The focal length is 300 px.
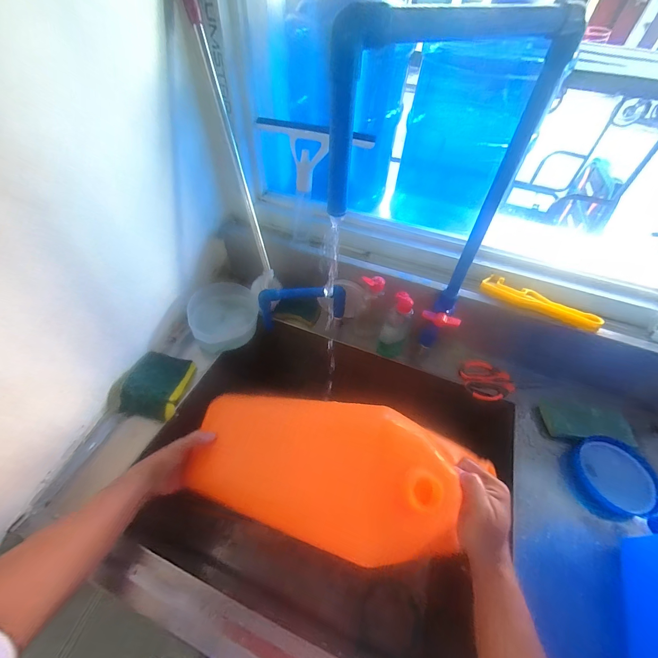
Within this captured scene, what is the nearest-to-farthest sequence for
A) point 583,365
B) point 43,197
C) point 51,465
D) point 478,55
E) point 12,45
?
1. point 12,45
2. point 43,197
3. point 51,465
4. point 478,55
5. point 583,365

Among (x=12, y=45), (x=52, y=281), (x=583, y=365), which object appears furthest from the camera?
(x=583, y=365)

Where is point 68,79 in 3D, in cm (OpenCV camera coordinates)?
(-30.9, -29.6, 36.2)

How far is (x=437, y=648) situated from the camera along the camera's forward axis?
0.644 m

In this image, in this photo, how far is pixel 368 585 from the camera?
2.373 ft

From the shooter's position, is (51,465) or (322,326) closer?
(51,465)

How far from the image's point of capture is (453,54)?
22.71 inches

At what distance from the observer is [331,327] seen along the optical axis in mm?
713

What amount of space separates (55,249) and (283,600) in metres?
0.857

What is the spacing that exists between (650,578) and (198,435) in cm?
61.9

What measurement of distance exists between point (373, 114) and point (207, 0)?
332mm

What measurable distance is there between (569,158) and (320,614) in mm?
2844

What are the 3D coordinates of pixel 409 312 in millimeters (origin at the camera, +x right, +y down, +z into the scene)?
(154, -31, 582)

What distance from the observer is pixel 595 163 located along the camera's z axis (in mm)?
1913

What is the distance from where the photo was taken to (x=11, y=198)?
0.315 metres

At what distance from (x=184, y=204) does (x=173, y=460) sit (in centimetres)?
46.6

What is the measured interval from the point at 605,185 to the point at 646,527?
198.6 centimetres

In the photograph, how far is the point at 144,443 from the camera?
1.736ft

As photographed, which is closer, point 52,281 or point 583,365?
point 52,281

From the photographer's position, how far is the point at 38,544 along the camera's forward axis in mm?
329

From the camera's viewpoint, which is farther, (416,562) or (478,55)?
(416,562)

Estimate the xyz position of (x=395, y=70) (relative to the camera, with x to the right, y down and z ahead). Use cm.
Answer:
(13.0, -50.3, 59.4)

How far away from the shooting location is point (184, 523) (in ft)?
2.361
